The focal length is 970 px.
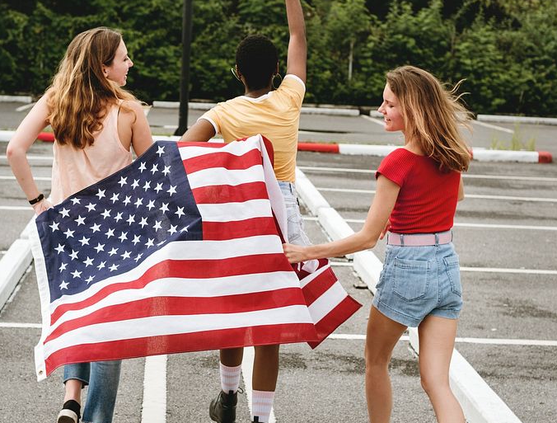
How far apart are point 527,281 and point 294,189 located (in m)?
4.71

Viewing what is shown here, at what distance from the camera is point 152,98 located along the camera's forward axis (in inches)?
1019

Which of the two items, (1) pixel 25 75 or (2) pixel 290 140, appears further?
(1) pixel 25 75

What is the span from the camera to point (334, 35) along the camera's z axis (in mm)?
27099

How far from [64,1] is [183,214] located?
23356 millimetres

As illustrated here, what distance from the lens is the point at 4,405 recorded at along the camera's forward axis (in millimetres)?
5229

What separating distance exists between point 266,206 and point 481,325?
11.6 feet

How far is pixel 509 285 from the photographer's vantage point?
8582 mm

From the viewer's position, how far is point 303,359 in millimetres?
6328

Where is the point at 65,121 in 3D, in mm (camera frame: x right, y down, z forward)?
(-961, -405, 4376)

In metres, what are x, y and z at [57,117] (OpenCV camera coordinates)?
(-1.00, -0.43, 4.40)

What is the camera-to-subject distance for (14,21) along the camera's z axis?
2539 centimetres

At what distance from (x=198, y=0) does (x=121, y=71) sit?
74.5ft

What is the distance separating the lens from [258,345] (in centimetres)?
419

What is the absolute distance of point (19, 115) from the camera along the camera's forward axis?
21.6 metres

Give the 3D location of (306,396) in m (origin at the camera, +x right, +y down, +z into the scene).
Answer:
(0.17, 1.07, 5.64)

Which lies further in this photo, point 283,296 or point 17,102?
point 17,102

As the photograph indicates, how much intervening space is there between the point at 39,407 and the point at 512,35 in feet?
85.0

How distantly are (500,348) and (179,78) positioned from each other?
20.7 metres

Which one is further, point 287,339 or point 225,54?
point 225,54

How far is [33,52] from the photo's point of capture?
25751 millimetres

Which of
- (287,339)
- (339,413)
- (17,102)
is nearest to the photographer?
(287,339)

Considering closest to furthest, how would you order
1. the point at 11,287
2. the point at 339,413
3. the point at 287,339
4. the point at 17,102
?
the point at 287,339
the point at 339,413
the point at 11,287
the point at 17,102
